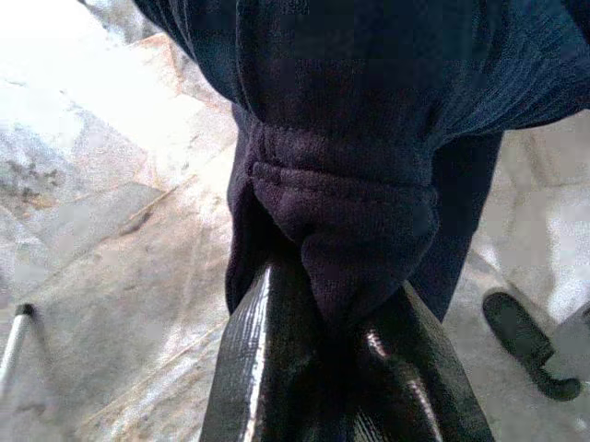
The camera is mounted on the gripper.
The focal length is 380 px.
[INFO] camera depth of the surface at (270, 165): 6.9 cm
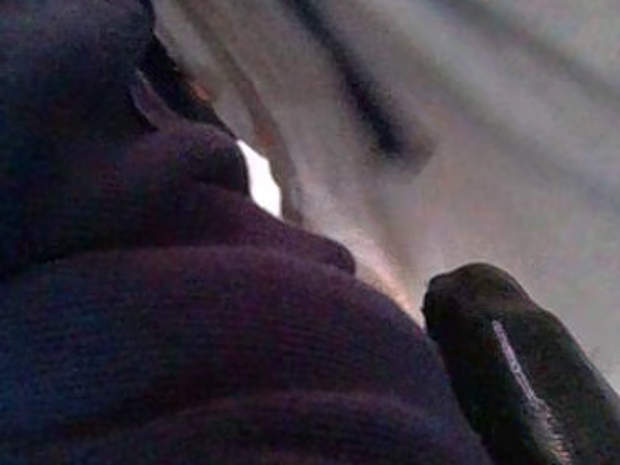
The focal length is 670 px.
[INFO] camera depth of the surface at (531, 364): 7.0 cm
